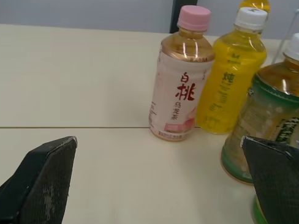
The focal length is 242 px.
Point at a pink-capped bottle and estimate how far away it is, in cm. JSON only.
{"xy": [180, 80], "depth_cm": 25.7}
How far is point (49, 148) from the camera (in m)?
0.08
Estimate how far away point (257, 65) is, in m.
0.27
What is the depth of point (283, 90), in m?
0.20
